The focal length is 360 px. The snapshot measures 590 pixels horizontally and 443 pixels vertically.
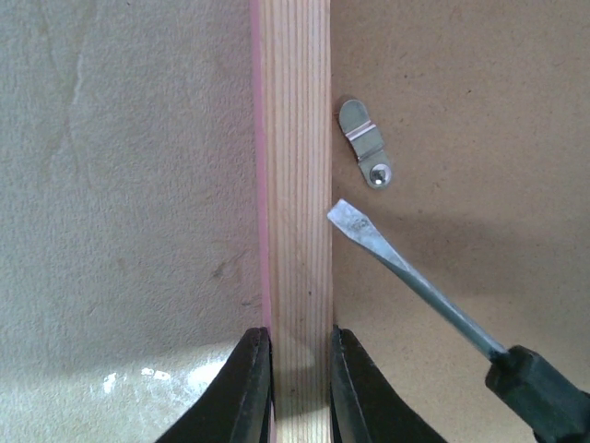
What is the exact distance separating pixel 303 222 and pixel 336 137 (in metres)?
0.025

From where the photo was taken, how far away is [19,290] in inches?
3.52

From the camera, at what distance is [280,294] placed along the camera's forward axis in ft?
0.270

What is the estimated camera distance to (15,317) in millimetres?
90

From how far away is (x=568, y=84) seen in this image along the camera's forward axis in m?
0.100

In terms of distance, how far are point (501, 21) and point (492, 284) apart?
7.3 cm

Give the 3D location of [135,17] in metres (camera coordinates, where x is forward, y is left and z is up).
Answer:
(0.084, 0.038, 0.048)

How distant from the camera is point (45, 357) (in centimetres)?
9.4

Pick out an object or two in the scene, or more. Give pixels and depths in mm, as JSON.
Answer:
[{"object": "metal clip", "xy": [364, 145], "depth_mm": 91}]

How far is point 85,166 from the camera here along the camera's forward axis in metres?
0.087

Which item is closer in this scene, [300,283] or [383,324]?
[300,283]

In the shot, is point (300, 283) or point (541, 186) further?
point (541, 186)

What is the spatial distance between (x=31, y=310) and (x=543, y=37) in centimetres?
15.2

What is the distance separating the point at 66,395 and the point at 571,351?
156 millimetres

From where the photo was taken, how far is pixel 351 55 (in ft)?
0.285

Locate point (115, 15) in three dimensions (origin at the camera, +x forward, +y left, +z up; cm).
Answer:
(8.3, 4.2, 4.8)

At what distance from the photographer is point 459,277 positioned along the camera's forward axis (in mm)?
104
